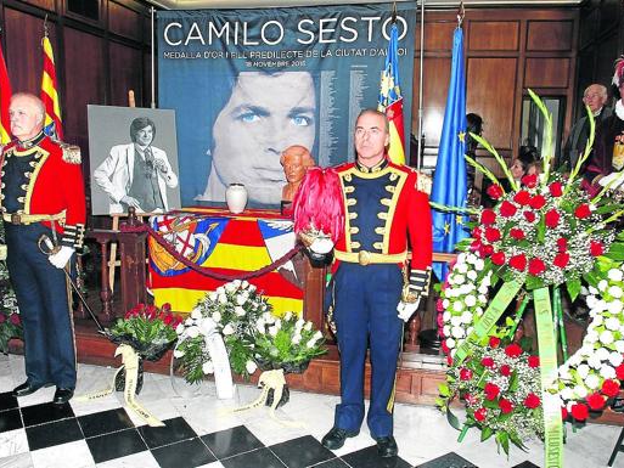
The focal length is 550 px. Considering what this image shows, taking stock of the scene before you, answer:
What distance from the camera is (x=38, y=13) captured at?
232 inches

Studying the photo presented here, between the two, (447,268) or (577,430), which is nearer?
(577,430)

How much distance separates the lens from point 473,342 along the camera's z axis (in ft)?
9.43

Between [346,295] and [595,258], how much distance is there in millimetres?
1237

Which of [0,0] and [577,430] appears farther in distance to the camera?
[0,0]

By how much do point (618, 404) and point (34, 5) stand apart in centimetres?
654

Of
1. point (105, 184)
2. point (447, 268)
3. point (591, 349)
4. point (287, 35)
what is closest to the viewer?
point (591, 349)

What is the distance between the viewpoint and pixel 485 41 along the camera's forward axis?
8351mm

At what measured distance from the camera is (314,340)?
3568 mm

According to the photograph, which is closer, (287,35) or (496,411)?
(496,411)

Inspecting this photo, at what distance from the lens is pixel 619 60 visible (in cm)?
414

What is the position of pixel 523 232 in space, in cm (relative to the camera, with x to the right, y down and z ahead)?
(97, -1, 254)

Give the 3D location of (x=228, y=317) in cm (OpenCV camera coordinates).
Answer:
(-56, 56, 362)

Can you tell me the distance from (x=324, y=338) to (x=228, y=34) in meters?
4.46

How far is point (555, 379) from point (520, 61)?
682 centimetres

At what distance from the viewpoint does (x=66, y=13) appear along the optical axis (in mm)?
6338

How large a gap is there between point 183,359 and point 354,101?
4111mm

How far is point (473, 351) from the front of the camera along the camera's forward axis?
9.54 ft

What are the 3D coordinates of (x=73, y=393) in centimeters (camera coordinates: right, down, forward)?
(-164, 109, 368)

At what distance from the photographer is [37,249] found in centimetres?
346

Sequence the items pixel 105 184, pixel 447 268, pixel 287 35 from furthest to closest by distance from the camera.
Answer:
pixel 287 35, pixel 105 184, pixel 447 268

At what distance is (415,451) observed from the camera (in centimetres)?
314

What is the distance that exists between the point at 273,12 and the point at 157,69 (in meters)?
2.09
